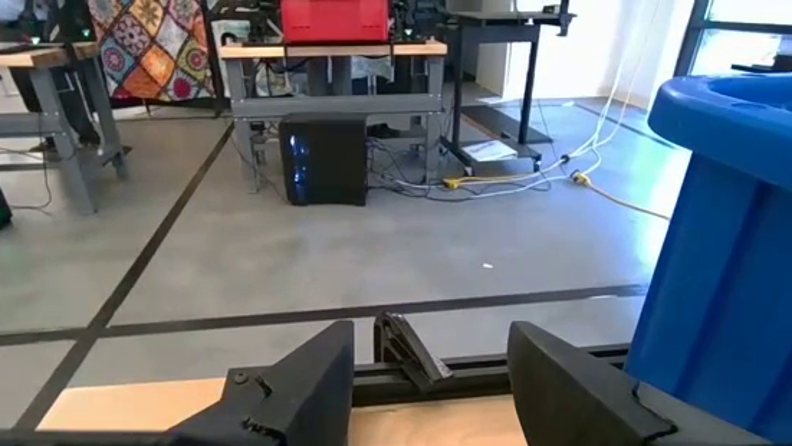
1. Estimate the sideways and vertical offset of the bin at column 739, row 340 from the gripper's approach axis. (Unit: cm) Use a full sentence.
The alignment correction needed for the bin at column 739, row 340 in the end effector's frame is 10.9 cm to the right and 2.3 cm down.
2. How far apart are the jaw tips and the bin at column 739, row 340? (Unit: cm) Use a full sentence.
The distance from the fingertips to the bin at column 739, row 340 is 12.0 cm.
